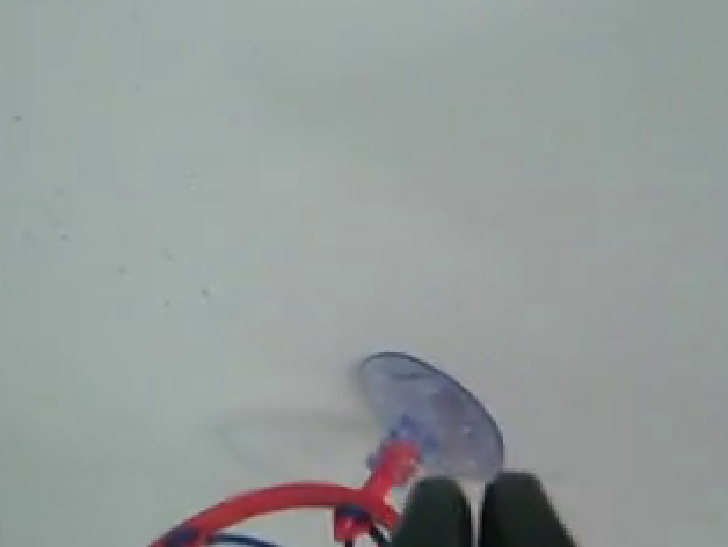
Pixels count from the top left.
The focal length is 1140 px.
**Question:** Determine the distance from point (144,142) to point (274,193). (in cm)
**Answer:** 3.6 centimetres

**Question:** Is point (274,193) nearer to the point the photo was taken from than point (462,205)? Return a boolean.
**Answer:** false

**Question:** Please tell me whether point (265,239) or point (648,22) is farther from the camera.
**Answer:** point (265,239)

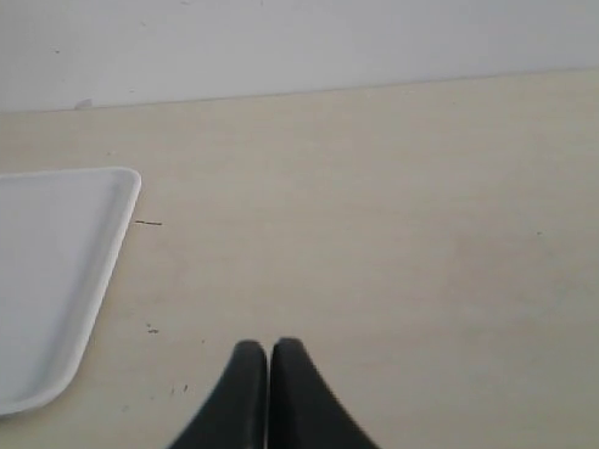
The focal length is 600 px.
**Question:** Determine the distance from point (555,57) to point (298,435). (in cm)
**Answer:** 66.4 centimetres

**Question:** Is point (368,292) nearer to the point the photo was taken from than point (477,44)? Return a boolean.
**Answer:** true

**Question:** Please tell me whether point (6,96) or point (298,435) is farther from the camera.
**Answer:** point (6,96)

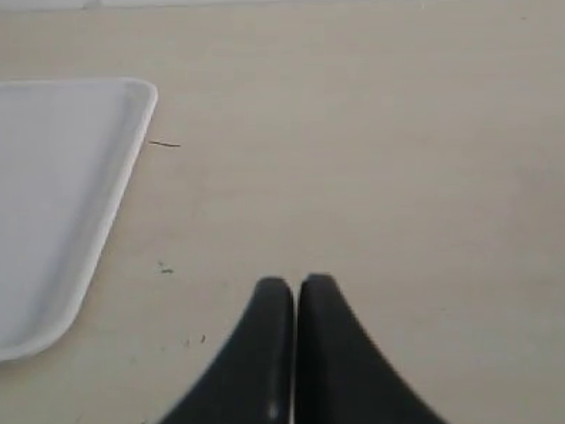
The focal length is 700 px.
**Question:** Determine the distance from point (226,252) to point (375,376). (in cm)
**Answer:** 30.9 centimetres

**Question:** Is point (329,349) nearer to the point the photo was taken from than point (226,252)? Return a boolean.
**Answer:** true

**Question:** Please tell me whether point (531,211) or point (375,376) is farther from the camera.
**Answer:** point (531,211)

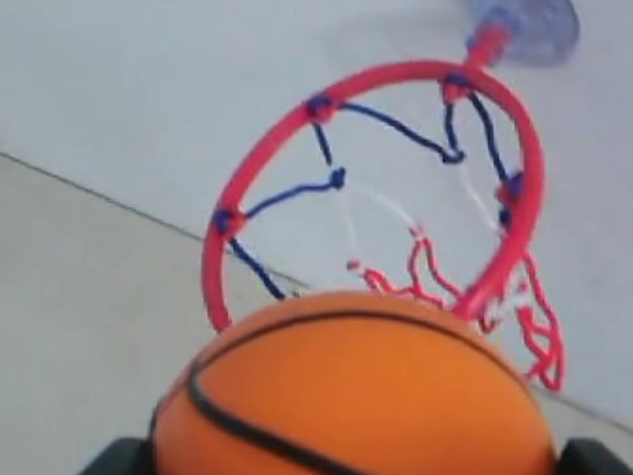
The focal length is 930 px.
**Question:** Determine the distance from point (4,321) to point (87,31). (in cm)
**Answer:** 29.9 centimetres

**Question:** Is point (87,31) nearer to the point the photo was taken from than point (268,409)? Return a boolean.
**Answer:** false

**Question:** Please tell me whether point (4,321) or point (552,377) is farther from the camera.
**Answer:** point (4,321)

